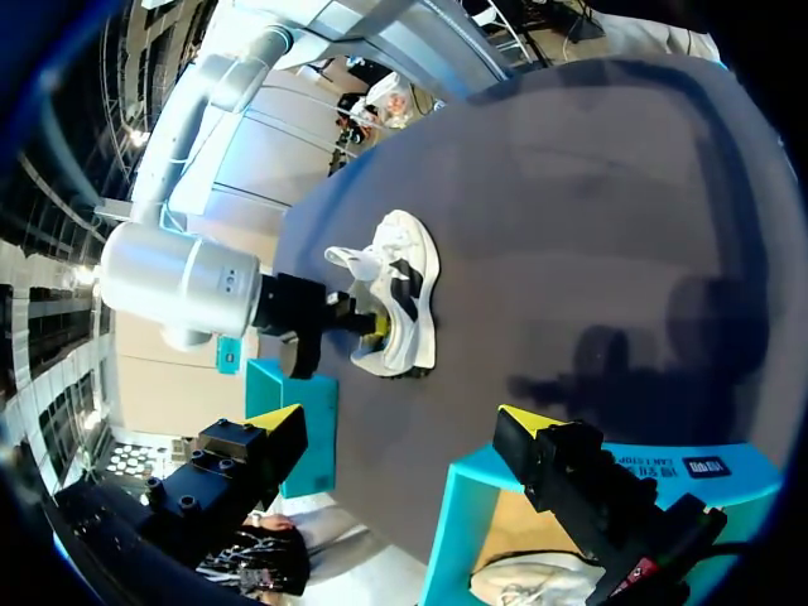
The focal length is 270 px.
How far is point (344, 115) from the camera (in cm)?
225.4
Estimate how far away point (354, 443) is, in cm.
52.5
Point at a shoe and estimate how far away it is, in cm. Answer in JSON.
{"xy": [397, 272], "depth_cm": 40.1}
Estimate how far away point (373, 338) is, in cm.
38.5
